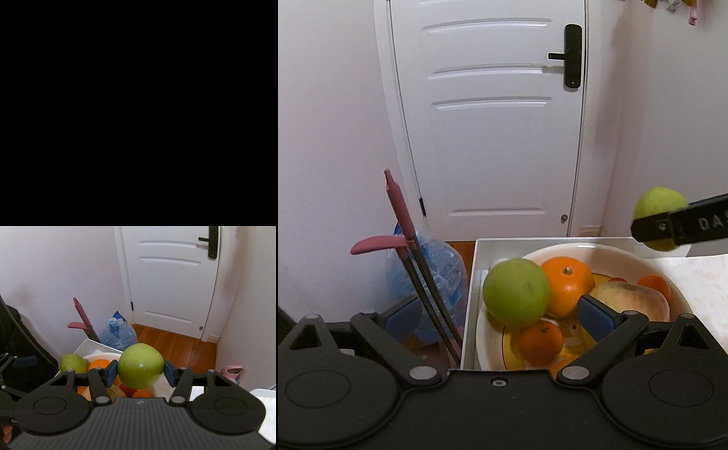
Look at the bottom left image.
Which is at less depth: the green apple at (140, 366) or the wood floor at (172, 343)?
The green apple

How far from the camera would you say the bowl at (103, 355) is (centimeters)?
25.0cm

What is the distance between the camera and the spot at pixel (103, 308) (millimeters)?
1037mm

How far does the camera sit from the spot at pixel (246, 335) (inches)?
21.4in

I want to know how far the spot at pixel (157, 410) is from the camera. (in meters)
0.049m

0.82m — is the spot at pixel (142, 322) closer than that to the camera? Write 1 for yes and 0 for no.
0

